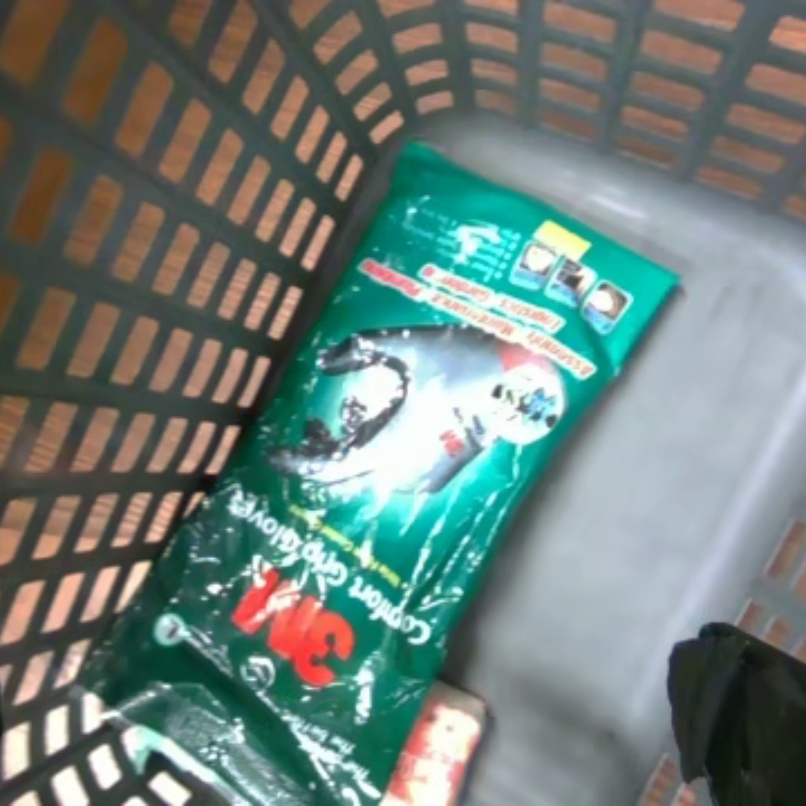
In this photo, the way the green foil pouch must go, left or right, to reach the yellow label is right.
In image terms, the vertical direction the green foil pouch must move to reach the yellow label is up.
